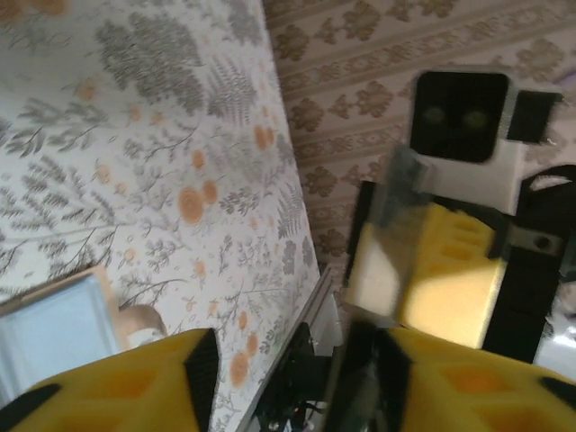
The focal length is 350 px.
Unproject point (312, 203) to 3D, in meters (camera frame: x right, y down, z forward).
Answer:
(0.047, -0.028, 0.766)

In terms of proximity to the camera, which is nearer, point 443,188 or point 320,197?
point 443,188

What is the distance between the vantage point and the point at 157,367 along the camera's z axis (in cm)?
6.9

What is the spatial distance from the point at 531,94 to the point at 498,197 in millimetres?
47

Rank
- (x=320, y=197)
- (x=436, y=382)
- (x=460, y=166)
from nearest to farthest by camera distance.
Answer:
(x=436, y=382), (x=460, y=166), (x=320, y=197)

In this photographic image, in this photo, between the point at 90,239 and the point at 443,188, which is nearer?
the point at 443,188

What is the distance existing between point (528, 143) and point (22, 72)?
0.29 metres

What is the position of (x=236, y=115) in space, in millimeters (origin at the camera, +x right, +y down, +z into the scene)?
(-75, -138, 480)

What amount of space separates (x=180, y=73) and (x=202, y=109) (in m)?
0.05

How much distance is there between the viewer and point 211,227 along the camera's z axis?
0.40 metres

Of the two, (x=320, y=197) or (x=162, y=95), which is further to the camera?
(x=320, y=197)

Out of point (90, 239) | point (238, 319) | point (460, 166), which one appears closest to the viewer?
point (460, 166)

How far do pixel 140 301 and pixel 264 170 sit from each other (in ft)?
0.99

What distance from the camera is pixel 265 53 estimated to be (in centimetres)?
60.3

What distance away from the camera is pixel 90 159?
261mm

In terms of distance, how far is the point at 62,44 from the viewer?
251 millimetres

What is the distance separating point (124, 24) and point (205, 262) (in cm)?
23.7

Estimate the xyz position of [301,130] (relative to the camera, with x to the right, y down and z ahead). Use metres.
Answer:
(0.022, -0.178, 0.728)

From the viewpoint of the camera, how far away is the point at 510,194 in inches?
6.52

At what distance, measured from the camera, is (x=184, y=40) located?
38.9 cm

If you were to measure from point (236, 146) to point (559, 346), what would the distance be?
1.326 ft

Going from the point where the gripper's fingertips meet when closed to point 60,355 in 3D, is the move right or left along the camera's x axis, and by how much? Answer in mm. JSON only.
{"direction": "left", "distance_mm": 144}

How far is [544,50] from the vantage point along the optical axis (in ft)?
1.83

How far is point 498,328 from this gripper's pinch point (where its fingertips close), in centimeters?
11.8

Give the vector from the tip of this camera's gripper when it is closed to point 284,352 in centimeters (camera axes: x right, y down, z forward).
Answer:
(-1.1, 17.3, 44.0)

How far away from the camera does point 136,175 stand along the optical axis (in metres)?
0.30

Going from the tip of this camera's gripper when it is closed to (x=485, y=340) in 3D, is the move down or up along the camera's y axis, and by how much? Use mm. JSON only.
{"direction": "down", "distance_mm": 24}
